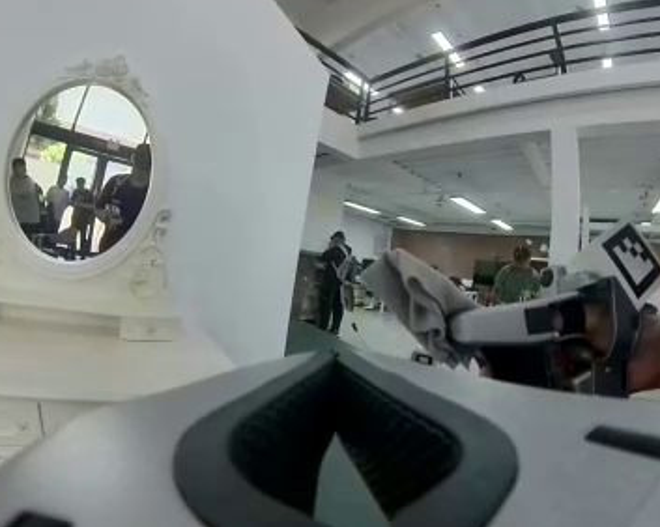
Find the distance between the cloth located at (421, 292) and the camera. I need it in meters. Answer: Looks like 0.201 meters.
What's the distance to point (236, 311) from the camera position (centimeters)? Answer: It's 108.7 centimeters away.
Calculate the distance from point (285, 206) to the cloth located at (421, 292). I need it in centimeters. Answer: roughly 104.8 centimeters
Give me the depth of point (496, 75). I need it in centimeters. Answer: The camera is 240.4 centimeters from point (496, 75).
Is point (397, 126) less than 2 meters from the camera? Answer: no
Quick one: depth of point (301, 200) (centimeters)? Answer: Close to 124.2 centimeters.
